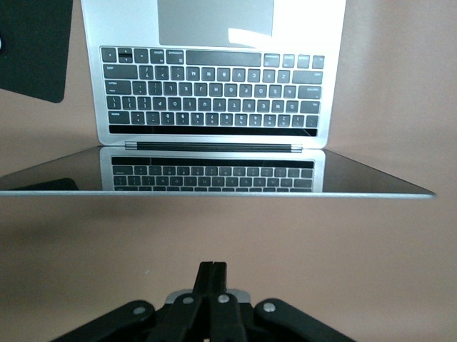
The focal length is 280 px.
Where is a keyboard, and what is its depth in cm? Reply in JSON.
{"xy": [156, 87], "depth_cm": 34.1}
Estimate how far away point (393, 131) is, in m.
0.381
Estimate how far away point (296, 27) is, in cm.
33.0
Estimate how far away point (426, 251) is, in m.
0.445
